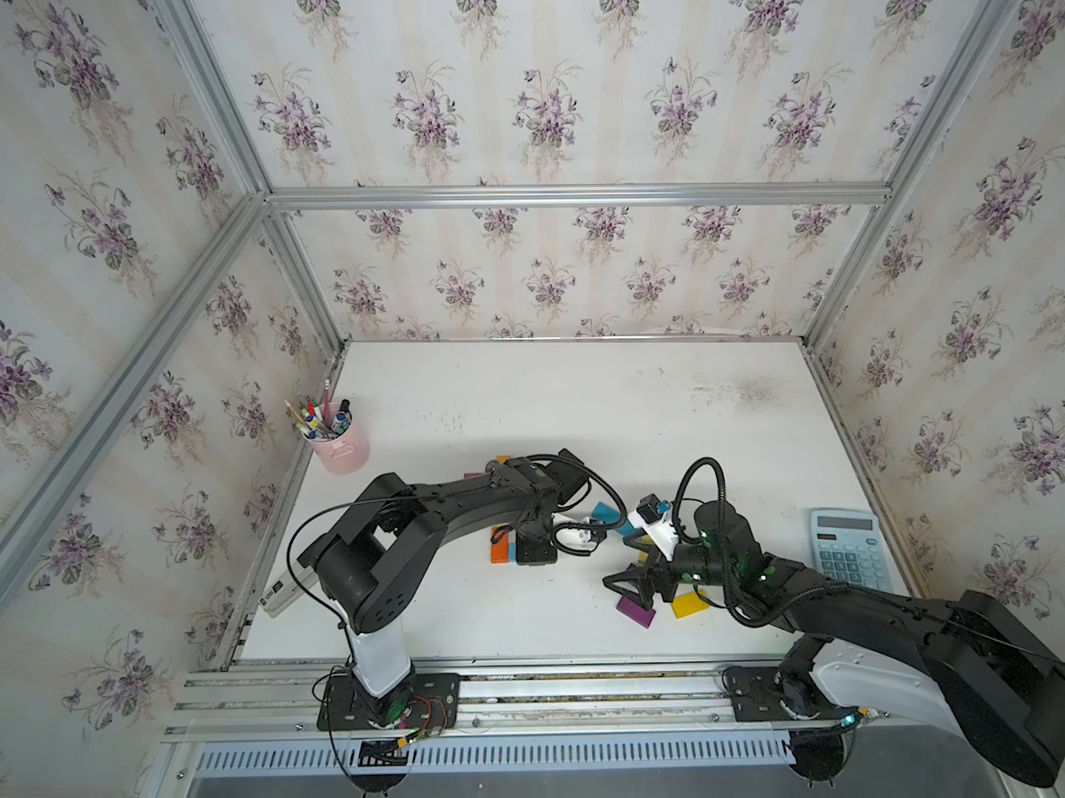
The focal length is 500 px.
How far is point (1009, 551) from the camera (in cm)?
76.1
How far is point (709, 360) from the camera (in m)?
1.245
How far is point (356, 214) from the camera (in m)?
1.024
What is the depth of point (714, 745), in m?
0.719
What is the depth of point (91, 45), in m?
0.625
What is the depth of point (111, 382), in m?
0.637
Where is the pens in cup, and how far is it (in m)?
(327, 420), 0.970 m
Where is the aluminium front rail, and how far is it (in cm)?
(495, 695), 76.4 cm
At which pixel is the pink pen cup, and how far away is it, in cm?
(347, 452), 94.9 cm
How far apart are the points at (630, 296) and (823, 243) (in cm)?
43.0
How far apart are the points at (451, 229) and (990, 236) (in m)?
0.954
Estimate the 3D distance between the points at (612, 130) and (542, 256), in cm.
30.2
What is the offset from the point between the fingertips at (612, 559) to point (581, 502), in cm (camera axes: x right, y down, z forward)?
-5.2, -9.7, -1.8
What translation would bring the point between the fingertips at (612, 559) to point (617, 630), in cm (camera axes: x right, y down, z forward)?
0.8, 12.1, 1.5
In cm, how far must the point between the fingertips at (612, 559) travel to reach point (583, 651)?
15.0
